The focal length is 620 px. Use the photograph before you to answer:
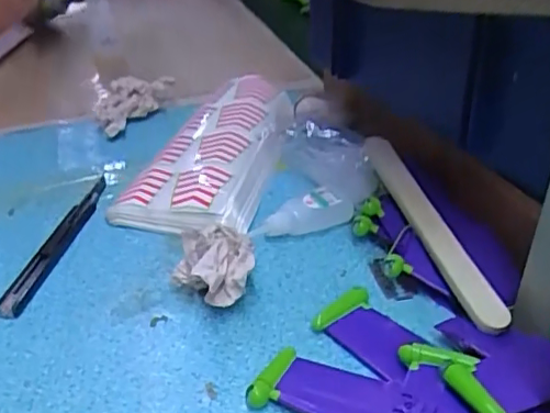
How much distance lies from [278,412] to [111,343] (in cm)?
10.9

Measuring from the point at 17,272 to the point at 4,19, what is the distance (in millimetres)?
368

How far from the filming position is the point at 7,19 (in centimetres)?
65.9

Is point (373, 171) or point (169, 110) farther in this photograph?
point (169, 110)

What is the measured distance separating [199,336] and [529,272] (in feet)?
0.632

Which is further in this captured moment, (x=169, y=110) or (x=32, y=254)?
(x=169, y=110)

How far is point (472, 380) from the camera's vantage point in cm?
31.2

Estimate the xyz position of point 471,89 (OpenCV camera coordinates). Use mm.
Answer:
(119, -71, 380)

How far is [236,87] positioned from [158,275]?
0.791 ft

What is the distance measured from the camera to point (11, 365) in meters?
0.352

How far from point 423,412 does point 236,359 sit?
0.108m

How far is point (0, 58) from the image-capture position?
677 mm

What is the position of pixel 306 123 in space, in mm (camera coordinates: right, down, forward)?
(27, -70, 528)

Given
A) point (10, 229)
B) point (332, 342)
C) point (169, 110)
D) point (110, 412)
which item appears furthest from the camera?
point (169, 110)

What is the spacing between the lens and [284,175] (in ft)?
1.658

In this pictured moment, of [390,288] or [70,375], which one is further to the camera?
[390,288]

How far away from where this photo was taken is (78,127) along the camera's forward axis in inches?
23.29

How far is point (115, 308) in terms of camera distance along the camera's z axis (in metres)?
0.391

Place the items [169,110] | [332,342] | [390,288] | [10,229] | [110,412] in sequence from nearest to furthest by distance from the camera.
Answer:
[110,412] → [332,342] → [390,288] → [10,229] → [169,110]

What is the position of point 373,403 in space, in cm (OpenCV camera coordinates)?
(4.9, 9.9, 31.4)

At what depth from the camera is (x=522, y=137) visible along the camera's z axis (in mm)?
399

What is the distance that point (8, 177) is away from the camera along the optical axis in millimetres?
538

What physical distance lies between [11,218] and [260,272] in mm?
195
